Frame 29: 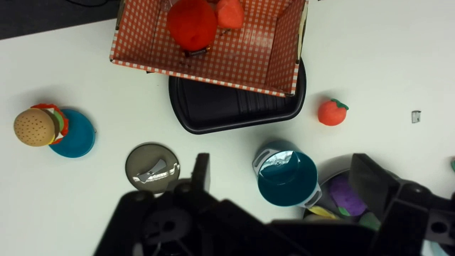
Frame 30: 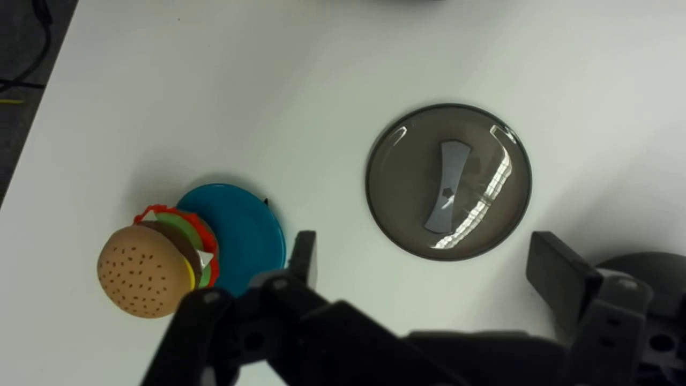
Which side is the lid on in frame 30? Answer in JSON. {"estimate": "right"}
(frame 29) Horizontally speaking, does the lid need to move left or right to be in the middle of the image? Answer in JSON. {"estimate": "right"}
